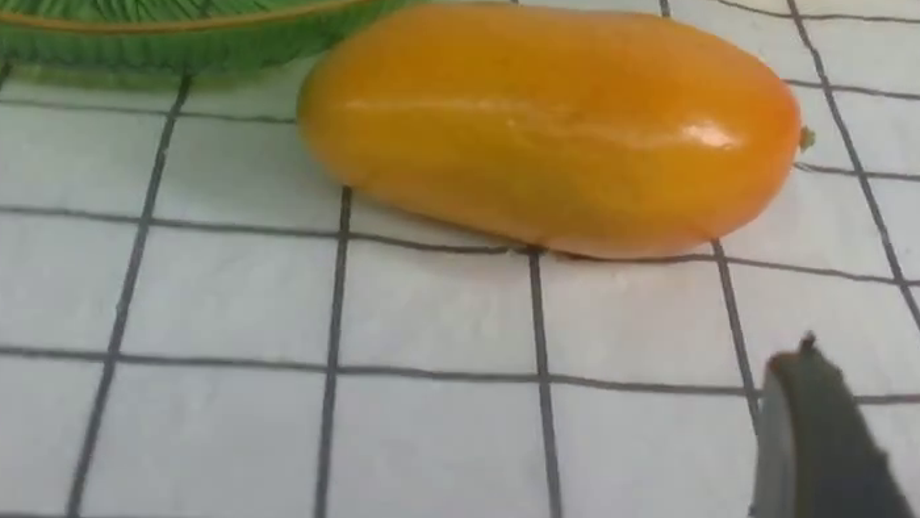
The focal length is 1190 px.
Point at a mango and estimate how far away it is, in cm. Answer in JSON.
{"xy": [547, 122], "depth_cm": 26.5}
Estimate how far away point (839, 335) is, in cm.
28.5
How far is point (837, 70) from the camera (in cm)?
36.9
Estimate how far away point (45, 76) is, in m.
0.33
